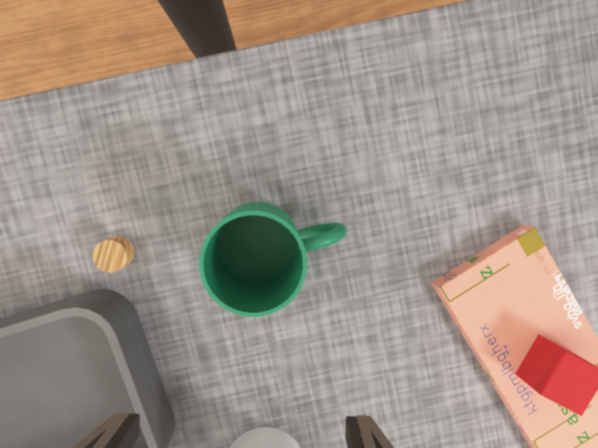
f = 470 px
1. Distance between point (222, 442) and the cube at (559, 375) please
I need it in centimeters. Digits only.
30.2
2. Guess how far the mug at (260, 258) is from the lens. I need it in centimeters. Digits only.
42.0
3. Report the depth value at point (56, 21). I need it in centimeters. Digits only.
127.2
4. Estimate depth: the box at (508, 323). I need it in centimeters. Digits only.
42.3
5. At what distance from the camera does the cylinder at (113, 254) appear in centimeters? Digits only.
39.3
